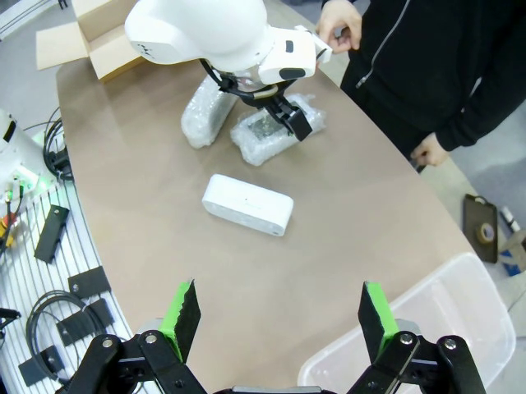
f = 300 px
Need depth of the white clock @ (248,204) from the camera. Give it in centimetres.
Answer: 43.4 cm
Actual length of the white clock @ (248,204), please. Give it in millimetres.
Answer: 134 mm
